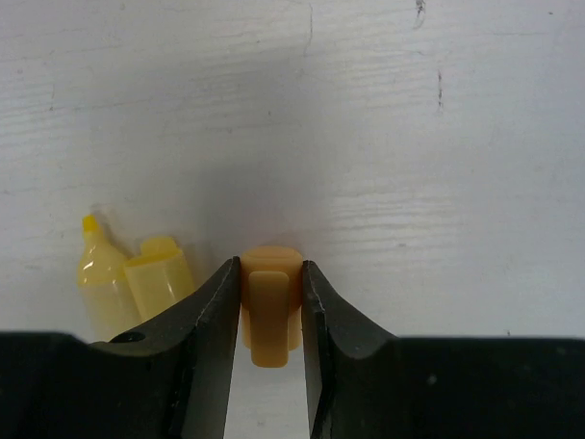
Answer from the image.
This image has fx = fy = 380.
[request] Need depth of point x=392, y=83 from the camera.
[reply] That's 139 mm.
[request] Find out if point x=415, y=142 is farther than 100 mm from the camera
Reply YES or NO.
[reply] YES
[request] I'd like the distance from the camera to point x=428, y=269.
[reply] 161 mm, roughly.
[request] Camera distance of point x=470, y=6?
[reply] Approximately 131 mm.
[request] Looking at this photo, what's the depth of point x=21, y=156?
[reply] Roughly 144 mm.
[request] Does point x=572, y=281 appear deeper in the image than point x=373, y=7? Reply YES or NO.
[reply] YES
